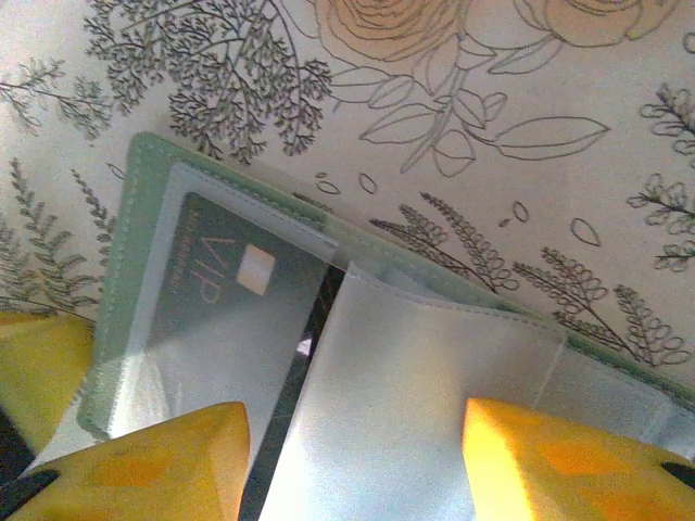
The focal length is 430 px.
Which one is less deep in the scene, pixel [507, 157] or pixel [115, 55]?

Pretty sure it's pixel [507, 157].

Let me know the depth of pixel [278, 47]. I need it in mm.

Roughly 102 mm from the viewpoint.

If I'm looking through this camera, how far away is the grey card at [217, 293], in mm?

It's about 121 mm away.

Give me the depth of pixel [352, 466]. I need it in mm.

Estimated at 107 mm.

